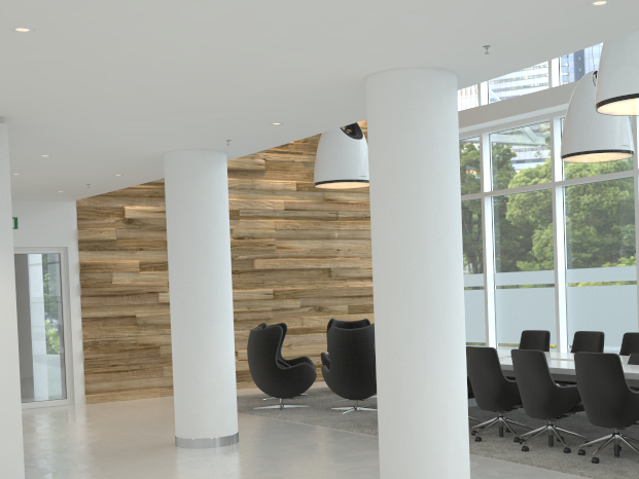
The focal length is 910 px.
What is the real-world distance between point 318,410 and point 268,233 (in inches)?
178

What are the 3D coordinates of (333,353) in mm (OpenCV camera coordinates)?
(184, 1447, 11549)

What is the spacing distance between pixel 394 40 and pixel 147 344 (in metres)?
9.85

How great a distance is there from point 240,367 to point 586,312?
572 centimetres

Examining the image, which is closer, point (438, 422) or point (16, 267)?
point (438, 422)

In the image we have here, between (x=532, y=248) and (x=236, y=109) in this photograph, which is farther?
(x=532, y=248)

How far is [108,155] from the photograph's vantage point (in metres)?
9.92

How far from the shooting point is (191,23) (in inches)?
207

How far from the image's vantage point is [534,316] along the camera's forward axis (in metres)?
14.9

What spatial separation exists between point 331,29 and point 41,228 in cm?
954

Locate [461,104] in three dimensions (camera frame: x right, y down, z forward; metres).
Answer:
(2.54, -2.41, 16.43)

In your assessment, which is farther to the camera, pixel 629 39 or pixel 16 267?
pixel 16 267

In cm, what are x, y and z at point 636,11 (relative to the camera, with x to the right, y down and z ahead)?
(179, -129, 518)

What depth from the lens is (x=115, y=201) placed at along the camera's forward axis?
14.5m

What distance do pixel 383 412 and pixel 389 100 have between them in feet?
7.19

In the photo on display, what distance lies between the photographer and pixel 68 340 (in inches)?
554

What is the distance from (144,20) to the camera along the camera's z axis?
204 inches

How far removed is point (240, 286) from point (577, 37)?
1034cm

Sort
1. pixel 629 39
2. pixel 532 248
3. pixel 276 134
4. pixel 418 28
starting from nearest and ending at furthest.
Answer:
pixel 418 28 → pixel 629 39 → pixel 276 134 → pixel 532 248

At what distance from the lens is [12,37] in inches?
215

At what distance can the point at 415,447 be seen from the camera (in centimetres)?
621

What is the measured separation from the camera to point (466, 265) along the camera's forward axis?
53.4ft

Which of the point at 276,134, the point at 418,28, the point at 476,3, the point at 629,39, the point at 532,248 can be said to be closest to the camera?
the point at 476,3
